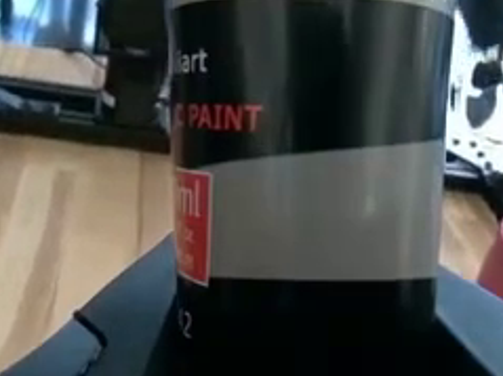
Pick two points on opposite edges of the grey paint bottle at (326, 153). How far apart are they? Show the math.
Real span ≈ 3.0 cm
Endpoints: (173, 153), (443, 153)
Span in the image = 443 - 173 = 270 px
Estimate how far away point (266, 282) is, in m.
0.07
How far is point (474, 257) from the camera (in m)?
0.60
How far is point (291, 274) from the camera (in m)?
0.07
